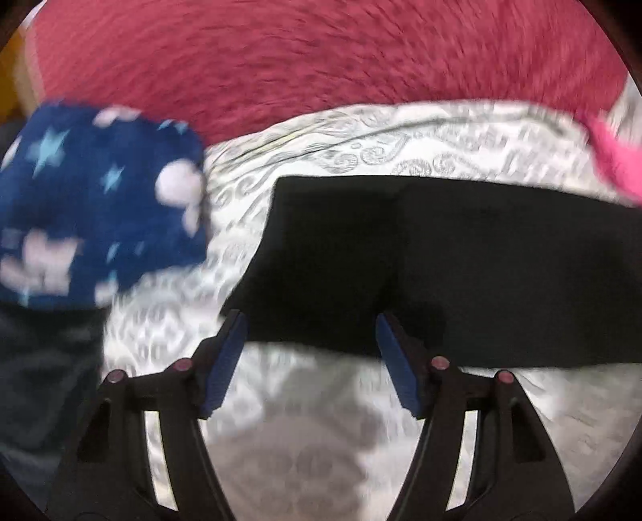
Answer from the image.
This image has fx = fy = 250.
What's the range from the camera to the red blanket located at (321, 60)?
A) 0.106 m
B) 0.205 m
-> B) 0.205 m
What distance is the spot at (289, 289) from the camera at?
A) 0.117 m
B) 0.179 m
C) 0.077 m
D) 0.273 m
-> B) 0.179 m
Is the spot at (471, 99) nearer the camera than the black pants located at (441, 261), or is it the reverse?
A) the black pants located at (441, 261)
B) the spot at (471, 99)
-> A) the black pants located at (441, 261)
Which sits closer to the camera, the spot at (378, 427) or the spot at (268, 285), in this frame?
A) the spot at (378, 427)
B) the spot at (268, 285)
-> A) the spot at (378, 427)
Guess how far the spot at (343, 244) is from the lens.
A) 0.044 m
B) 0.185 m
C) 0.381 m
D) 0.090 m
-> B) 0.185 m
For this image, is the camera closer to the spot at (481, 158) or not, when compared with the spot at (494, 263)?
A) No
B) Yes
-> A) No
